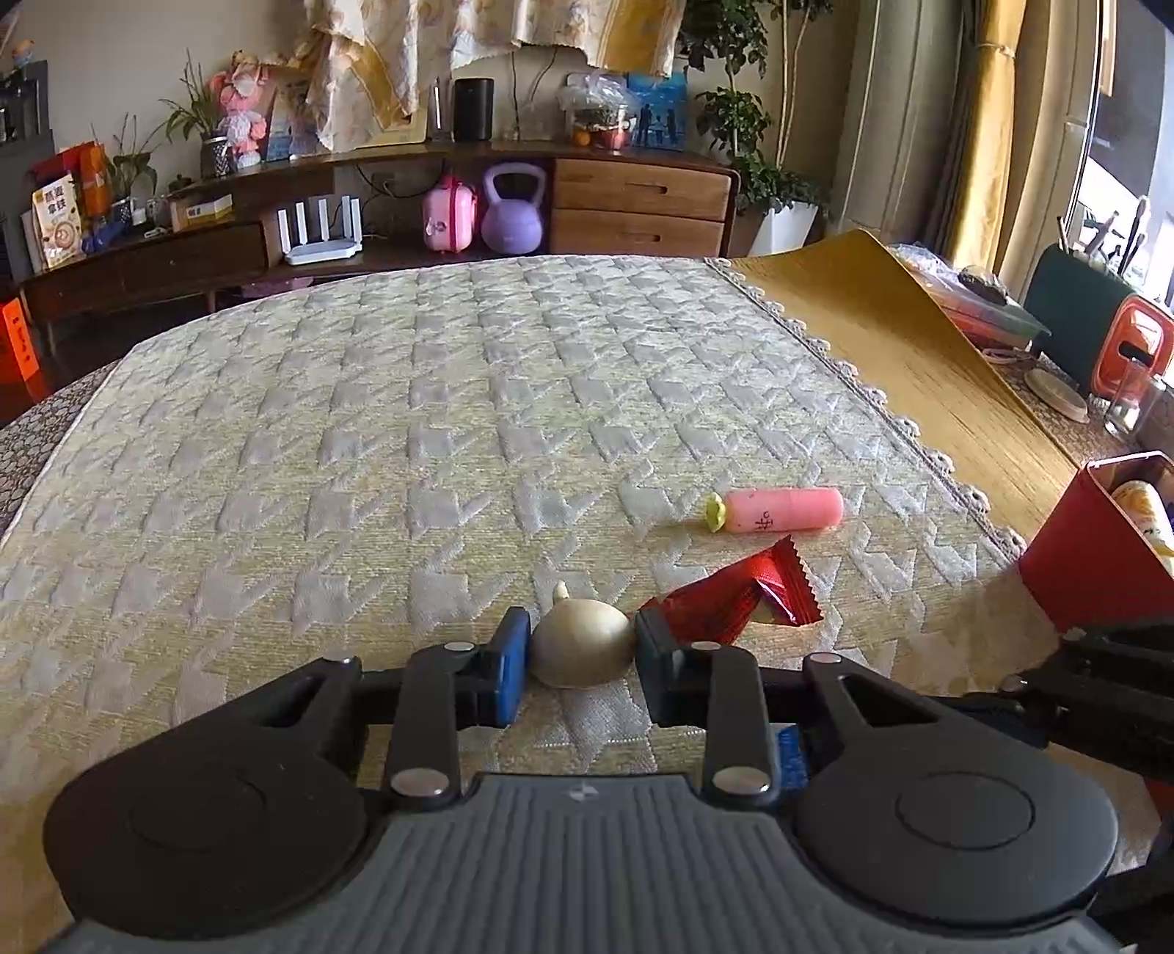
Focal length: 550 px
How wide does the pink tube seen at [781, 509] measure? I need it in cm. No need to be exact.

2cm.

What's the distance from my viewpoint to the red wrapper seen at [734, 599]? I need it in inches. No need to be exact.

6in.

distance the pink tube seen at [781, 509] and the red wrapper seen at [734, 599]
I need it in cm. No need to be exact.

6cm.

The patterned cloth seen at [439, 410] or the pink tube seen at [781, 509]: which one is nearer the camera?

The pink tube.

